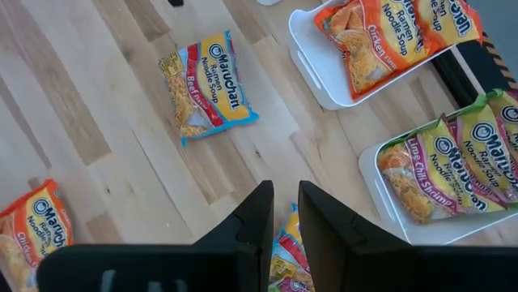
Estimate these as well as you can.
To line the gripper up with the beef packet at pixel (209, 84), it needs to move 85 mm to the left.
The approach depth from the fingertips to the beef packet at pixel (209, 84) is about 271 mm.
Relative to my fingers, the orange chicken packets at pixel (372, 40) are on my right.
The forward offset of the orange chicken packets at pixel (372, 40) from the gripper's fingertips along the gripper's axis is 266 mm.
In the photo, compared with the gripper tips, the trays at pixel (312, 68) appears higher.
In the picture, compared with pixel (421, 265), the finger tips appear higher.
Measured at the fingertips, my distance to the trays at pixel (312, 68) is 254 mm.
